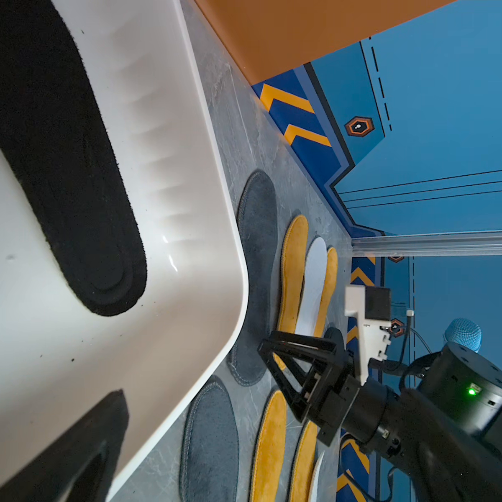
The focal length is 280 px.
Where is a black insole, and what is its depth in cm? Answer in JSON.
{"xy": [4, 46], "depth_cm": 15.6}
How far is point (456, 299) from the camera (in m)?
0.707
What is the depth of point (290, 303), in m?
0.447
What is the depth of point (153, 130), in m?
0.224
